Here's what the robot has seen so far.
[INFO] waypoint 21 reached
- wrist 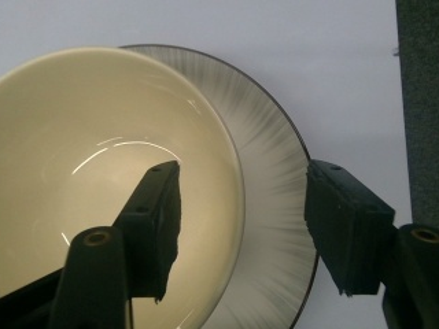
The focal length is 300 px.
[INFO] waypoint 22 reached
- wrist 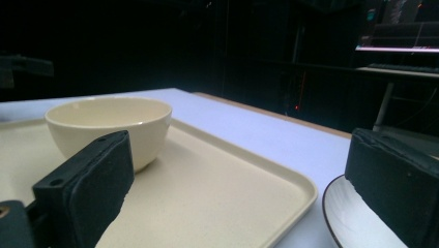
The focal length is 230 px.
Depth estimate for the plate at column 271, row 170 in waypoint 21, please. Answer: about 15.4 cm
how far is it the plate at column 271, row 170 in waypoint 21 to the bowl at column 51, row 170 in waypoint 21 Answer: about 11.7 cm
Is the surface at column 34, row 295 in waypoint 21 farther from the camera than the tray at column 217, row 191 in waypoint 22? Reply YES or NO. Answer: NO
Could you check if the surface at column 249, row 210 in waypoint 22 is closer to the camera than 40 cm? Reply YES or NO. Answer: YES
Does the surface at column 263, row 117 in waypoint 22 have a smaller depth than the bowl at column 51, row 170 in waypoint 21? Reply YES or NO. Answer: NO
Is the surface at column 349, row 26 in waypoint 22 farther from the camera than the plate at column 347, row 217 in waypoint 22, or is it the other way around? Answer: the surface at column 349, row 26 in waypoint 22
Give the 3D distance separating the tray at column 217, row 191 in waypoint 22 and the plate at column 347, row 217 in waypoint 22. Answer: about 11.2 cm
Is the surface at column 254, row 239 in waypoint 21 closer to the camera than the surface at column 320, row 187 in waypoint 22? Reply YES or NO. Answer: YES
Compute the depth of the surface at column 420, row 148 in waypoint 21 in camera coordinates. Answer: about 82.4 cm
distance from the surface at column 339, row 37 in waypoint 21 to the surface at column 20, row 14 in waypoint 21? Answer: about 22.1 cm
